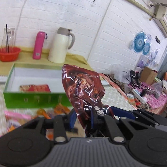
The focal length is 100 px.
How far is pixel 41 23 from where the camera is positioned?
0.585 metres

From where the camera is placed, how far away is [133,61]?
1.250m

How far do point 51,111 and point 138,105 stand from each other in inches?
26.81

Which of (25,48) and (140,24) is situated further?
(140,24)

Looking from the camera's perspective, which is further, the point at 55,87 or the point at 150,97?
the point at 150,97

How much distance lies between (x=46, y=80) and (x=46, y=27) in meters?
0.442

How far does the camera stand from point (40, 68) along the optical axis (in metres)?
0.436

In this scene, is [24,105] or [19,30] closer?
[24,105]

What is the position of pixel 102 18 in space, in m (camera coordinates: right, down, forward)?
(0.159, -0.584, 0.749)

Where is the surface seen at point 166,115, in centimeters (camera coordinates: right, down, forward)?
(139.9, 54.5, 117.8)

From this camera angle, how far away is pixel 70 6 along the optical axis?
59.0 centimetres

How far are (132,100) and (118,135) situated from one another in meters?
0.769

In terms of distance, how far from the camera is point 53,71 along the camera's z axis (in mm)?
474

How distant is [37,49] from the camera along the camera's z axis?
0.617 m

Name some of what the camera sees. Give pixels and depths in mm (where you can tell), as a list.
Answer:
- green box [33,99]: 270 mm
- red basket [9,54]: 442 mm
- dark red snack bag [84,88]: 174 mm
- glass carafe [9,34]
- cream thermos jug [60,46]: 646 mm
- pink bottle [38,45]: 605 mm

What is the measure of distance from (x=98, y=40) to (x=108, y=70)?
40.5cm

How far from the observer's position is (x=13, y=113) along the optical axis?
0.680 ft

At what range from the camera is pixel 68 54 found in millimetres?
808
